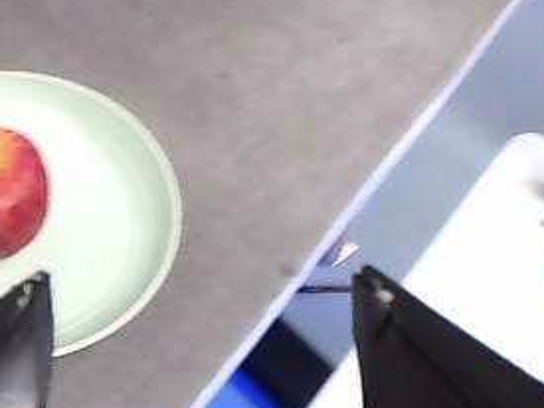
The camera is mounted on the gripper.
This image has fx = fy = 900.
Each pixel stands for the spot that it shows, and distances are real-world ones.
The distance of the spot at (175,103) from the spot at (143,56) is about 4.7 cm.
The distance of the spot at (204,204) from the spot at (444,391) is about 49.1 cm.
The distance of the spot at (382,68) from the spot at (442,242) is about 15.6 cm.
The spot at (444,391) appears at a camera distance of 9.2 cm.
